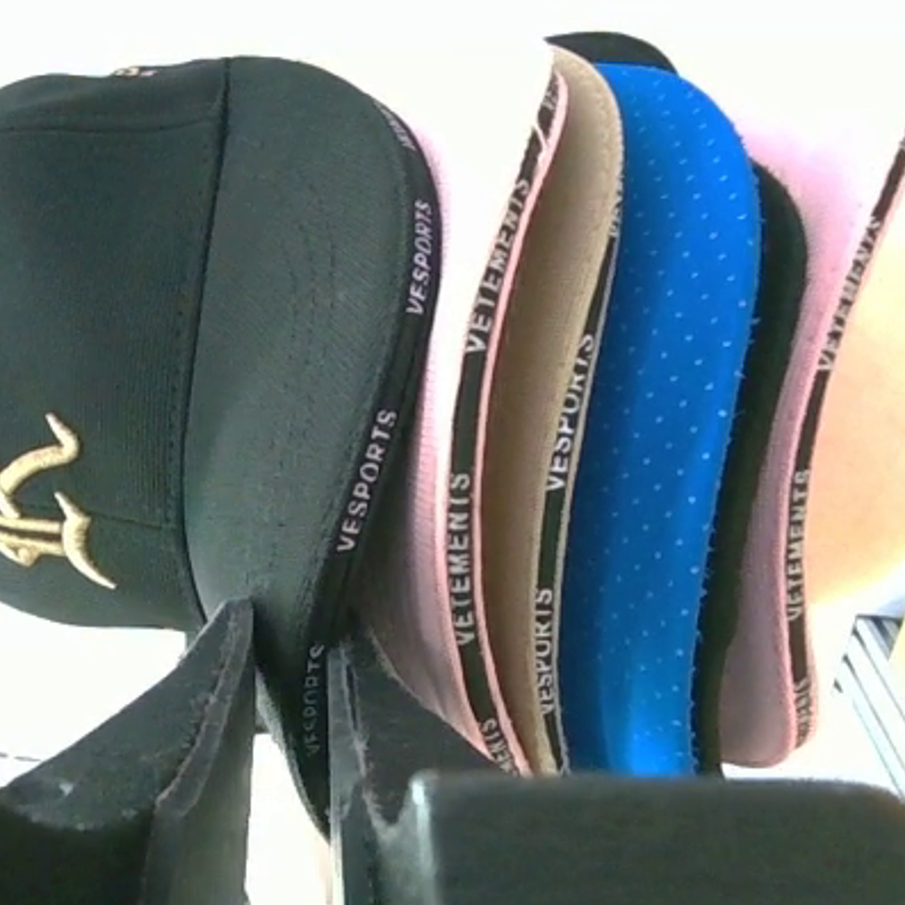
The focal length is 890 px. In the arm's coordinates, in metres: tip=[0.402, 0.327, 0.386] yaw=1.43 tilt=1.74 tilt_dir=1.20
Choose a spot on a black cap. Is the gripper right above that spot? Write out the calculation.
Black cap: pixel (137, 318)
Spot straight below the gripper: right of the image
Gap right in the image ≈ 0.049 m (as if seen from straight overhead; perspective puts the point's pixel left of the landing spot)
Gap up in the image ≈ -0.029 m
Image right, in the arm's axes = (cos(yaw), sin(yaw)) = (cos(1.43), sin(1.43)) = (0.140, 0.990)
Image up, in the arm's axes = (-sin(yaw), cos(yaw)) = (-0.990, 0.140)
Move = gap right * image right + gap up * image up = 0.049 * (0.140, 0.990) + (-0.029) * (-0.990, 0.140) = (0.036, 0.044) m
Goal = tip + move = (0.402, 0.327) + (0.036, 0.044) = (0.438, 0.371) m
Length of the move = sqrt(0.036^2 + 0.044^2) = 0.057 m
Lined up (within 0.02 m)? 0.057 >= 0.02, so no
